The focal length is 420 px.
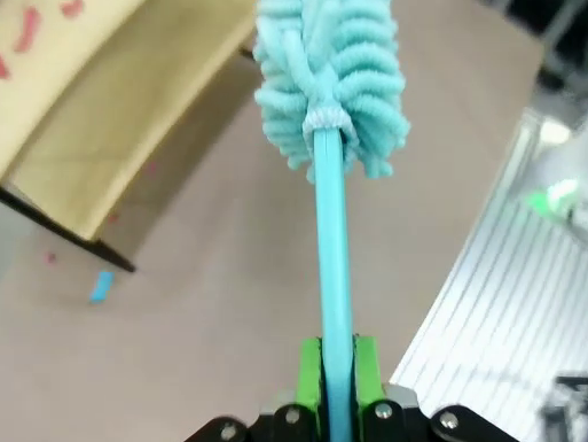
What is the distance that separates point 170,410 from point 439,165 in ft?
1.800

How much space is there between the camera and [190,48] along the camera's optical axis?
49.8cm

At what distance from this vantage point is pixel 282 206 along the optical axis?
0.611 meters

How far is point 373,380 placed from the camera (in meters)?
0.115

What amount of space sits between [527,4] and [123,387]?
2.221 meters

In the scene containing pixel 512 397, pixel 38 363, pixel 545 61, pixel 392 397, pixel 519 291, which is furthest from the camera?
pixel 545 61

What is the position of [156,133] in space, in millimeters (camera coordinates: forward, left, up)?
(464, 161, 103)

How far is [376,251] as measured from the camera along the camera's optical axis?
0.593 metres

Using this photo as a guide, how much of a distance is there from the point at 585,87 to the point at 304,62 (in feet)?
7.262

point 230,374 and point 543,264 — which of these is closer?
point 230,374

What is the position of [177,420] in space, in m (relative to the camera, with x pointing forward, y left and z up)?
(0.521, 0.167, -0.276)

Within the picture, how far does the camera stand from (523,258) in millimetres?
736

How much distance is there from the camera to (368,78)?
0.135 m

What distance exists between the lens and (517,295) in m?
0.715

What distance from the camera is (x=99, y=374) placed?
0.537 meters

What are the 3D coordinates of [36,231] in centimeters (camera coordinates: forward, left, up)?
(59.9, 42.8, -1.2)

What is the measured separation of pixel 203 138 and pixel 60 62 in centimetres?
36.3

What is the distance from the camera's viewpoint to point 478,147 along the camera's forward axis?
644 mm

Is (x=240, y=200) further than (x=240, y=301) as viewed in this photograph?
Yes

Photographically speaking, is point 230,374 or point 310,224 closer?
point 230,374

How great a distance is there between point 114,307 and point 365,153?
1.728ft

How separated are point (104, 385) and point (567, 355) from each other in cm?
84.0

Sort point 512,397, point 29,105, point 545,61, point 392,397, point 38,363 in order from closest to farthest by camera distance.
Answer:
point 392,397 < point 29,105 < point 38,363 < point 512,397 < point 545,61
